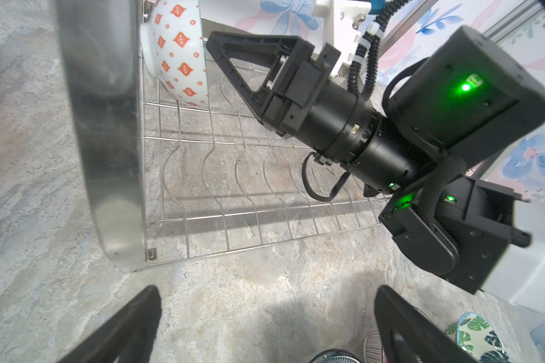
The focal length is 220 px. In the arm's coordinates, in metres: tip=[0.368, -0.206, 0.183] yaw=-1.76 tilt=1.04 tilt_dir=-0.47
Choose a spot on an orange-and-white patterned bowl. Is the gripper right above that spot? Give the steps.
Orange-and-white patterned bowl: at (172, 30)
Spot straight below the gripper: (197, 302)
Offset right in the image ≈ -0.073 m
Offset up in the image ≈ 0.193 m
Image right, in the arm's axes = (cos(yaw), sin(yaw)) = (cos(-1.76), sin(-1.76)) = (-0.188, -0.982)
Image up, in the arm's axes = (-sin(yaw), cos(yaw)) = (0.982, -0.188)
Move = offset right × image right + offset up × image up = -0.073 × (-0.188, -0.982) + 0.193 × (0.982, -0.188) = (0.203, 0.035) m
Target = tip + move = (0.368, -0.206) + (0.203, 0.035) = (0.571, -0.171) m
Distance to move = √(0.203² + 0.035²) = 0.206 m
Lined up (within 0.02 m)? 0.206 ≥ 0.02, so no
